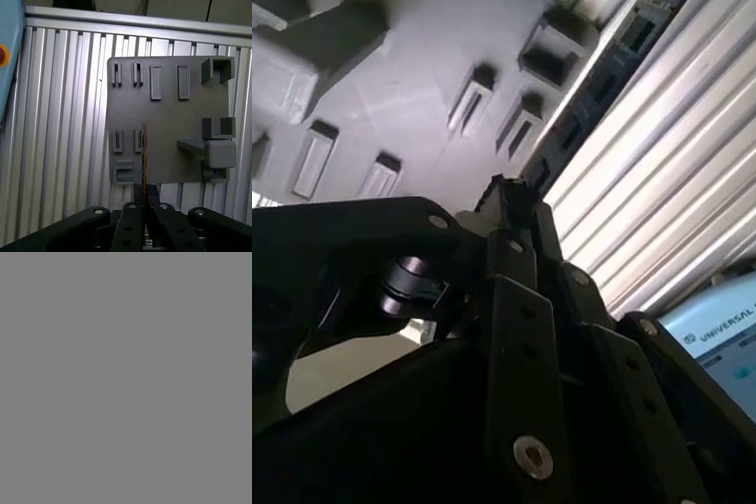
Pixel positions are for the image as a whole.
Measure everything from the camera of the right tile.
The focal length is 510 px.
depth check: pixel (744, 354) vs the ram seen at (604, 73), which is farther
pixel (744, 354)
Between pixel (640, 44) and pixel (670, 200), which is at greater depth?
pixel (670, 200)
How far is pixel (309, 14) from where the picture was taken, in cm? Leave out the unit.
29.6
